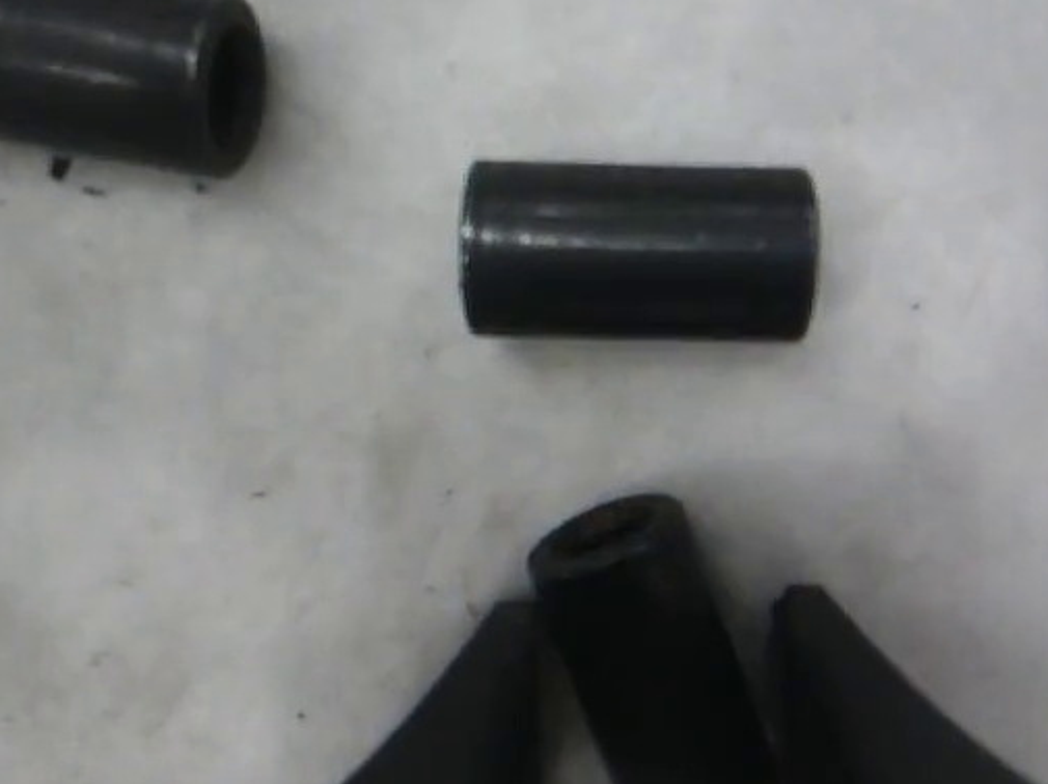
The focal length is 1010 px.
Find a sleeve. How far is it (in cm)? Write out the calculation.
Pixel: (654, 733)
Endpoints: (581, 706), (733, 646)
Size in pixels = √((733 - 581)² + (706 - 646)²) = 163 px
Physical size ≈ 1.7 cm
Distance = focal length · physical size / size in pixels = 1010 · 1.7 / 163 = 10.5 cm
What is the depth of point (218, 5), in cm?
9.0
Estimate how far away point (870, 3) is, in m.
0.100
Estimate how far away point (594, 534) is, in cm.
10.8
